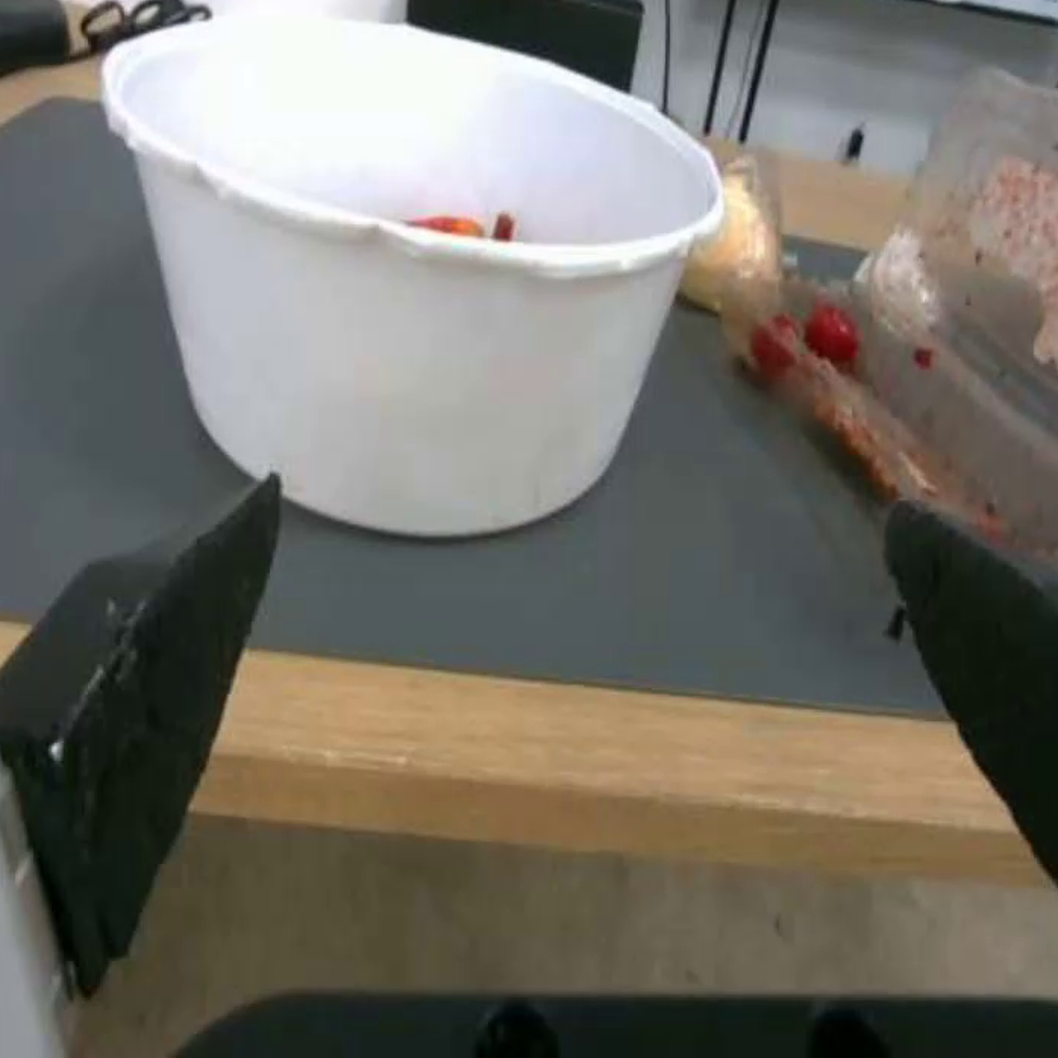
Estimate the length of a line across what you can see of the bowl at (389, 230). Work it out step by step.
Physical size ≈ 21.3 cm
Edge pixels: (317, 513), (440, 36)
Size in the image = √((440 - 317)² + (513 - 36)²) = 493 px
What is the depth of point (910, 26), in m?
2.803
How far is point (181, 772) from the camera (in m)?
0.091
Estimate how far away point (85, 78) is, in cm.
55.2
